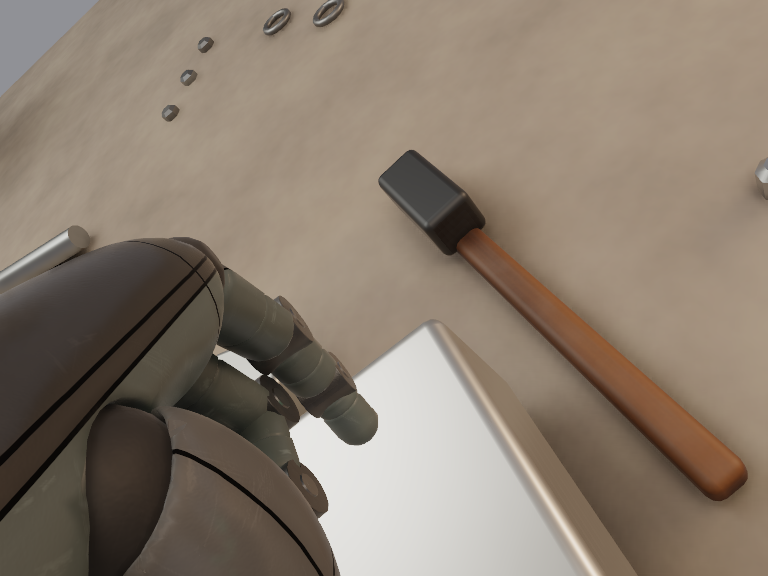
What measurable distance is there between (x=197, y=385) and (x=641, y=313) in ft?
1.21

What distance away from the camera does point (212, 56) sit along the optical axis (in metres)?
1.24

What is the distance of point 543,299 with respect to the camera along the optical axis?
0.46m

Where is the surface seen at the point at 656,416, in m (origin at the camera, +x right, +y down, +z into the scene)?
(0.167, 0.079, 0.375)

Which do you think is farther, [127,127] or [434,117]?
[127,127]

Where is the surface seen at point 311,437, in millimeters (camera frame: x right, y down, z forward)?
(-43, 89, 362)

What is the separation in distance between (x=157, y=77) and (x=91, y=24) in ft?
3.16

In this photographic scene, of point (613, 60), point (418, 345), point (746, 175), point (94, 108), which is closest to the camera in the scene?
point (418, 345)

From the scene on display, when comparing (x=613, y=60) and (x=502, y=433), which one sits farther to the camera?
(x=613, y=60)

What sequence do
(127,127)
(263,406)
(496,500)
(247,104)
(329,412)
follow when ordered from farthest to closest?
1. (127,127)
2. (247,104)
3. (496,500)
4. (329,412)
5. (263,406)

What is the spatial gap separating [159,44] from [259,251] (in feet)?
3.27

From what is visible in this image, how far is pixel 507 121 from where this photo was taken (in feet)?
2.09

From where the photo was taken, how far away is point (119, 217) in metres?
1.07

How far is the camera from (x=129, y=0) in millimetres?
1949

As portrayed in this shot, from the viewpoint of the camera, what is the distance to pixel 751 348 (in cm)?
39.2

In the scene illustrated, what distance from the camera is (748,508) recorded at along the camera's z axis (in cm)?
34.8

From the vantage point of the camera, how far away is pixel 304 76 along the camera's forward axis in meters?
0.96

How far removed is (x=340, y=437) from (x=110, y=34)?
6.554 feet

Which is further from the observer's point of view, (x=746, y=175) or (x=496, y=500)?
(x=746, y=175)

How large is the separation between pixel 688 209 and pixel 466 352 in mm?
237

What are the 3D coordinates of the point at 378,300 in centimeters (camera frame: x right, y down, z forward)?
(-0.5, 1.2, 60.4)

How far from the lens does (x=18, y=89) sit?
7.210 feet

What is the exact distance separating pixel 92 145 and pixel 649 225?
127.4cm
